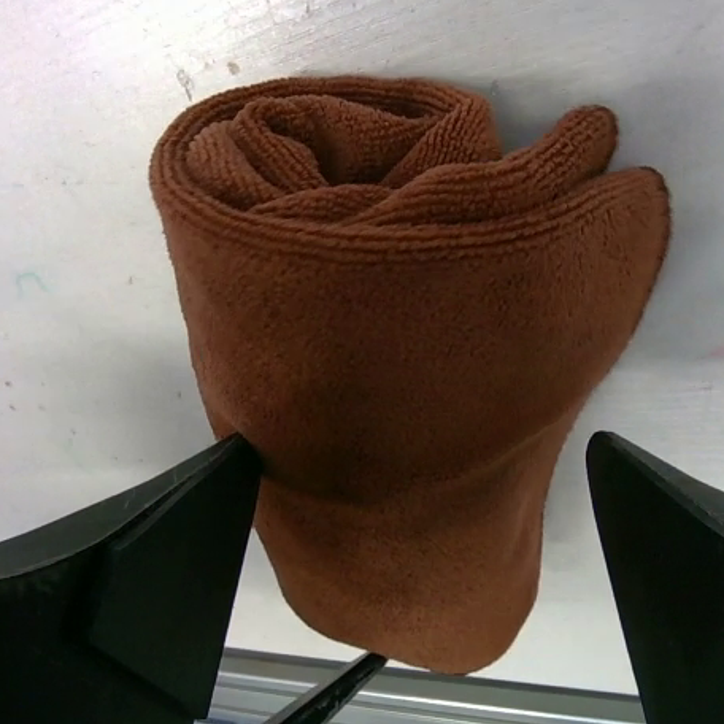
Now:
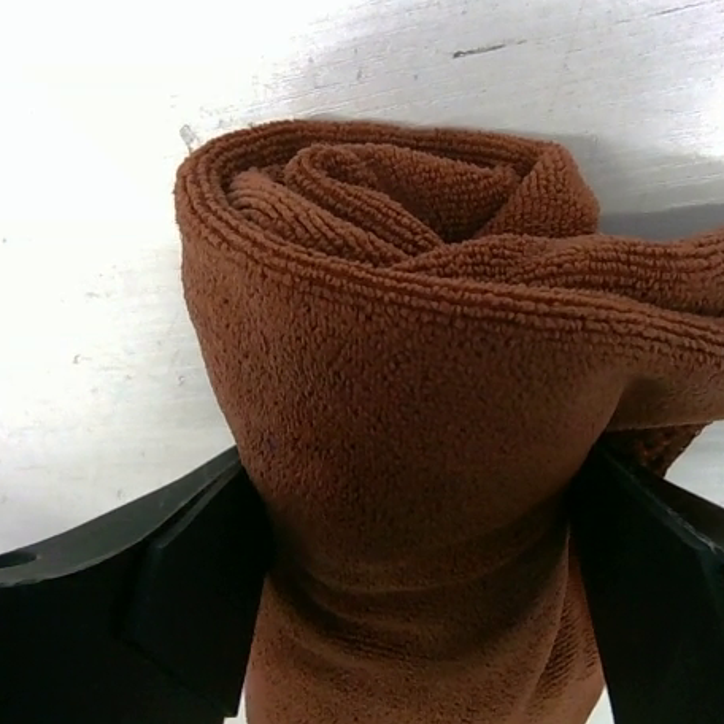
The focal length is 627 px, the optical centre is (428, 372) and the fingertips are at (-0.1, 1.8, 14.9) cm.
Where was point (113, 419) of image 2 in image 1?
[165, 331]
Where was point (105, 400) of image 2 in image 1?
[157, 315]
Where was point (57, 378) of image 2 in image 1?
[119, 298]
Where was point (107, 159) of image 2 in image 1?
[126, 107]
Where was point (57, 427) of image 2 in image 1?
[126, 340]
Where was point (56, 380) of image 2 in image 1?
[118, 300]
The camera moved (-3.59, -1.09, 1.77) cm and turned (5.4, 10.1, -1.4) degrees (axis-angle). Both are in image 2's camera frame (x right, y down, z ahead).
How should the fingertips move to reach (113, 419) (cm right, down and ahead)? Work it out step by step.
In image 1: (165, 331)
Lens distortion: small
Corrected for the turn = (165, 331) rotated by (-5.4, -10.1, 1.4) degrees = (24, 381)
Disparity in x = 24 - 113 = -89 px
Pixels from centre = 24 - 428 = -404 px
Depth = (focal length × move right - pixels from centre × move ahead) / disparity = (627 × (-3.59) - (-404) × 1.77) / (-89) = (-2250.93 - (-715.08)) / (-89) = -1535.85 / (-89) = 17.3 cm
Right of the camera = (x - centre x) × depth / focal length = (113 - 428) × 17.3 / 627 = -8.7 cm
Down from the camera = (y - centre y) × depth / focal length = (419 - 372) × 17.3 / 627 = 1.3 cm
Offset = (right, down, depth) - fingertips = (-8.7, 1.3, 17.3) - (-0.1, 1.8, 14.9) = (-8.6, -0.5, 2.4) cm
Between the fingers? no
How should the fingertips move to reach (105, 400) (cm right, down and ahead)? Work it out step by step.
In image 1: (157, 315)
Lens distortion: small
Corrected for the turn = (157, 315) rotated by (-5.4, -10.1, 1.4) degrees = (16, 363)
Disparity in x = 16 - 105 = -89 px
Pixels from centre = 16 - 428 = -412 px
Depth = (focal length × move right - pixels from centre × move ahead) / disparity = (627 × (-3.59) - (-412) × 1.77) / (-89) = (-2250.93 - (-729.24)) / (-89) = -1521.69 / (-89) = 17.1 cm
Right of the camera = (x - centre x) × depth / focal length = (105 - 428) × 17.1 / 627 = -8.8 cm
Down from the camera = (y - centre y) × depth / focal length = (400 - 372) × 17.1 / 627 = 0.8 cm
Offset = (right, down, depth) - fingertips = (-8.8, 0.8, 17.1) - (-0.1, 1.8, 14.9) = (-8.7, -1.0, 2.2) cm
Between the fingers? no
